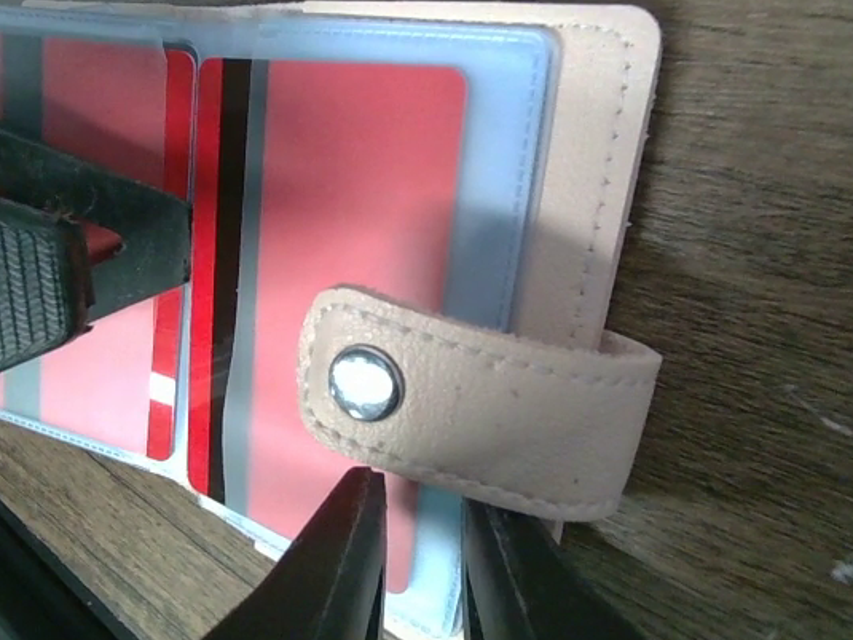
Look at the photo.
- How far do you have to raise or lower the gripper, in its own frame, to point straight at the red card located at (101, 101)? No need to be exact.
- 2 in up.
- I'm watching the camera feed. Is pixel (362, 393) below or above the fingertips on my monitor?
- Above.
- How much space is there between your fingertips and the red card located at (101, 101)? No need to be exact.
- 4 in.
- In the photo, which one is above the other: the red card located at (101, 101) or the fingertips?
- The red card located at (101, 101).
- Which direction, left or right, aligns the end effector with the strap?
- Right.
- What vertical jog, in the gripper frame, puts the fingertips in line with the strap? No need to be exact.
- 1 in up.
